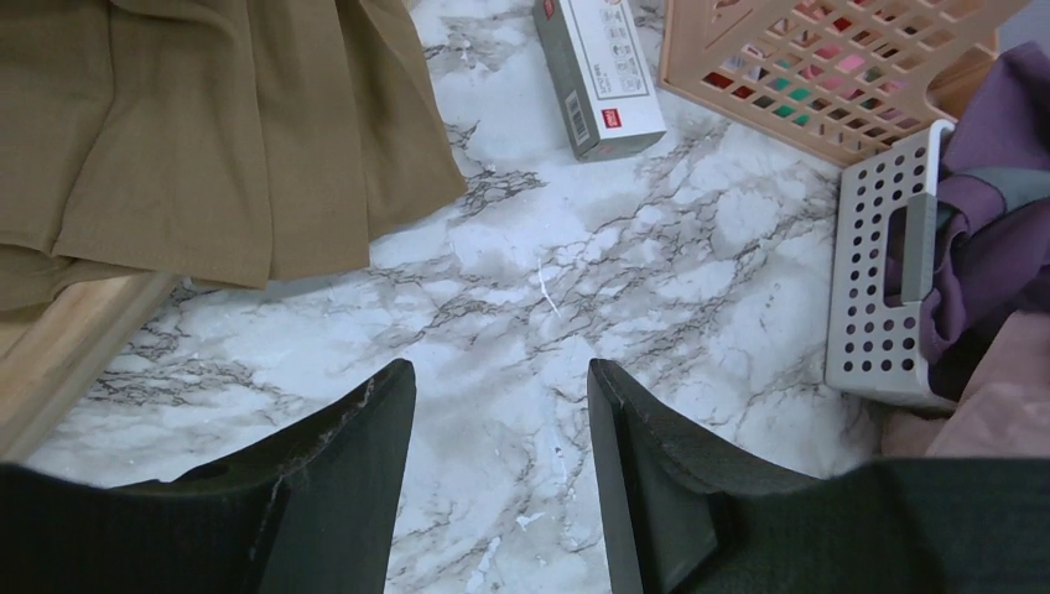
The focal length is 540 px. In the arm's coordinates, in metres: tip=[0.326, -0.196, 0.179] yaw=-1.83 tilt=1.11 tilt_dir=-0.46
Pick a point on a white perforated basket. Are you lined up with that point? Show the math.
White perforated basket: at (877, 364)
Spot straight below the gripper: (399, 391)
Gap right in the image ≈ 0.328 m
Gap up in the image ≈ 0.022 m
Image right, in the arm's axes = (cos(yaw), sin(yaw)) = (cos(-1.83), sin(-1.83)) = (-0.256, -0.967)
Image up, in the arm's axes = (-sin(yaw), cos(yaw)) = (0.967, -0.256)
Move = gap right · image right + gap up · image up = 0.328 · (-0.256, -0.967) + 0.022 · (0.967, -0.256) = (-0.063, -0.323) m
New position = tip + move = (0.326, -0.196) + (-0.063, -0.323) = (0.263, -0.519) m
Distance to move = √((-0.063)² + (-0.323)²) = 0.329 m
Lined up (within 0.02 m)? 0.329 ≥ 0.02, so no
